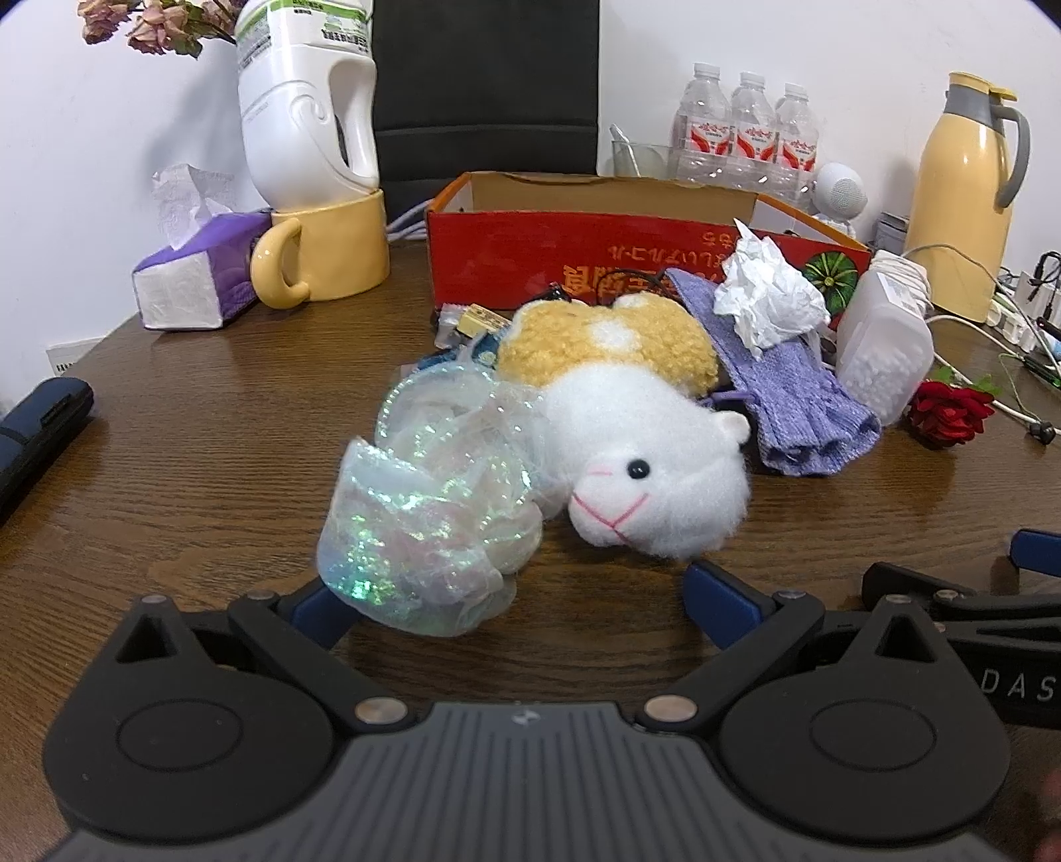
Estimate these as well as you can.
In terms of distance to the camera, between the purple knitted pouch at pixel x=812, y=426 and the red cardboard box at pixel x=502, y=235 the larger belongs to the red cardboard box.
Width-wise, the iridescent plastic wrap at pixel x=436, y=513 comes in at 5.5 cm.
